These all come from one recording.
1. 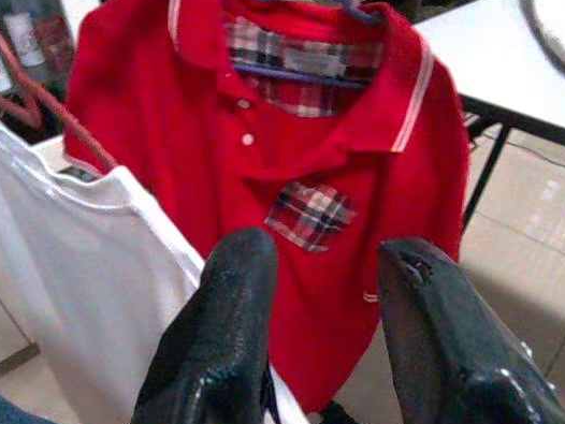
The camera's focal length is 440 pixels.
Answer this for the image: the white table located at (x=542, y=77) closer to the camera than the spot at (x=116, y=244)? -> no
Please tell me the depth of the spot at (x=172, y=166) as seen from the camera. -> 43.5 cm
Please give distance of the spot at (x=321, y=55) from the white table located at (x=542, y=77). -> 28.9 cm
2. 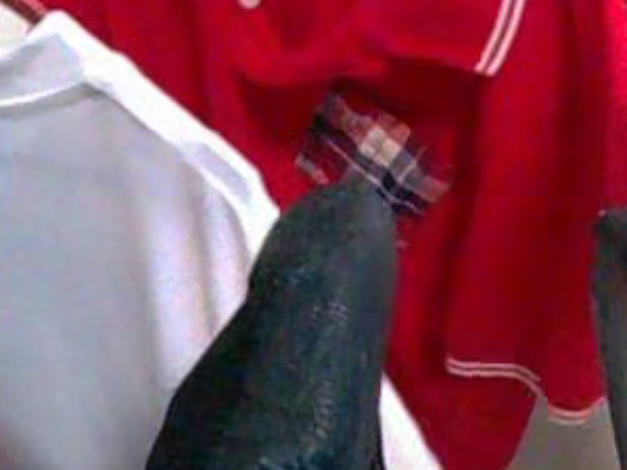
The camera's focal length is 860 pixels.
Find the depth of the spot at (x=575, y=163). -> 40.1 cm
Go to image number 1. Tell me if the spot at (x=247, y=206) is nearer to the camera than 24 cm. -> no
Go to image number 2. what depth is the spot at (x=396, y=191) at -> 46.7 cm
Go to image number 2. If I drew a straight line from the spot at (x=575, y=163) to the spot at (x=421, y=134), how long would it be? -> 8.3 cm
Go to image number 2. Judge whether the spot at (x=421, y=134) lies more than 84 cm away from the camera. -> no
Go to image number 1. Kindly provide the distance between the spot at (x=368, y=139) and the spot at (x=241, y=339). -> 32.6 cm
